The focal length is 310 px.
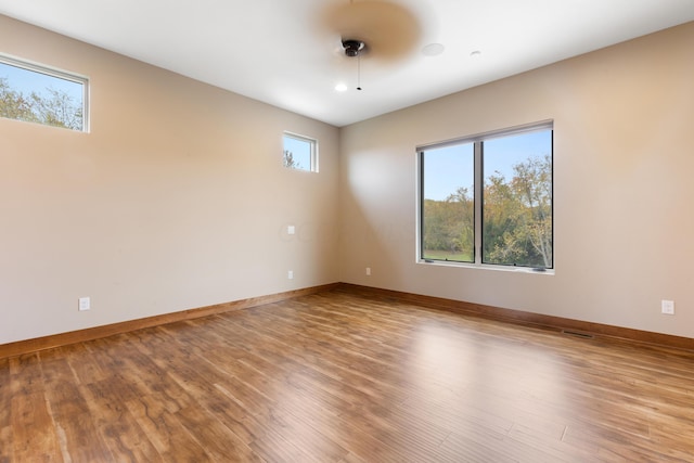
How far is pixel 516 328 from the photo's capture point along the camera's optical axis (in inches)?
134

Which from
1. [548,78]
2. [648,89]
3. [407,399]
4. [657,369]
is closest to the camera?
[407,399]

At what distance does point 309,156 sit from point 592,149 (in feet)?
12.8

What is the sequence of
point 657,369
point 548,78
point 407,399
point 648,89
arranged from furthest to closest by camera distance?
point 548,78
point 648,89
point 657,369
point 407,399

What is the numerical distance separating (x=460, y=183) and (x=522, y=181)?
0.79 meters

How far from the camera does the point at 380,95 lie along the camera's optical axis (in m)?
4.26

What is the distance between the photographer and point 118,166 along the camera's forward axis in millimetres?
3268

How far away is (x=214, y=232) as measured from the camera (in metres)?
4.05

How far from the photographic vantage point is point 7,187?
2672 millimetres

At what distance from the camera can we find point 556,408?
1884mm

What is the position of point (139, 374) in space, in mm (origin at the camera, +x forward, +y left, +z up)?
(2352, 1596, -1100)

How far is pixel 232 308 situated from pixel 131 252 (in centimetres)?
143

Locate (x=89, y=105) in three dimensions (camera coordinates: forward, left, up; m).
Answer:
(3.10, 2.61, 1.27)

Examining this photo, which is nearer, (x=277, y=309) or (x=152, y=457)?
(x=152, y=457)

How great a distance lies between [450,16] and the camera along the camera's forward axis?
8.63ft

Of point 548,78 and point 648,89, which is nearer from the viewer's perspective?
point 648,89

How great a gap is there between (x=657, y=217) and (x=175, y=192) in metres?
5.07

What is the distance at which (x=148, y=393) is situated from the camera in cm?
208

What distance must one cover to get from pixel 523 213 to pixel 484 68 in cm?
176

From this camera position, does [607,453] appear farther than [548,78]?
No

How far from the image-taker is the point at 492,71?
11.7ft

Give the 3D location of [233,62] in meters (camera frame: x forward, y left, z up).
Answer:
(3.41, 1.26, 1.89)

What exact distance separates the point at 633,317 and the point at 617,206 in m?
1.09
